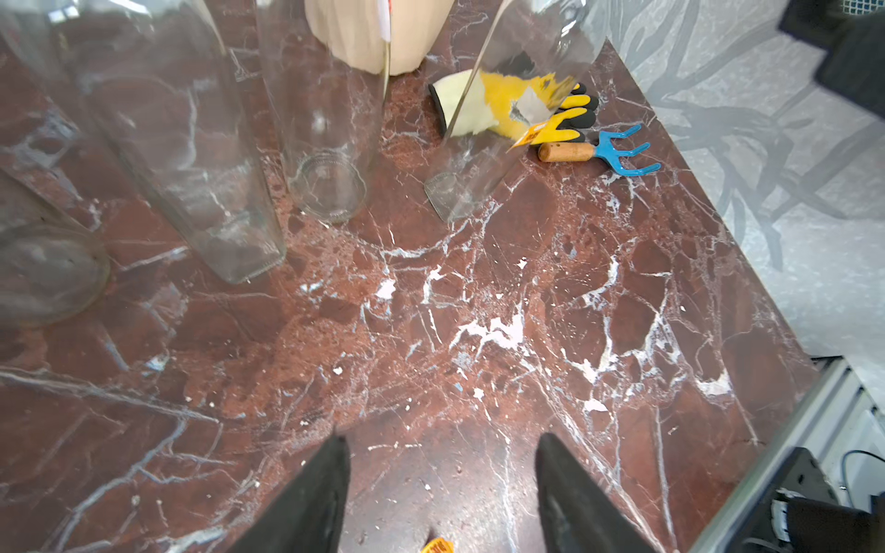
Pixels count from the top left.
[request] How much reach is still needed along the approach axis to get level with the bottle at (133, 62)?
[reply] approx. 6 cm
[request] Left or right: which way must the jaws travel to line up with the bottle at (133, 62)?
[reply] left
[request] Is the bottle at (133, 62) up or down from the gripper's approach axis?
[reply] up
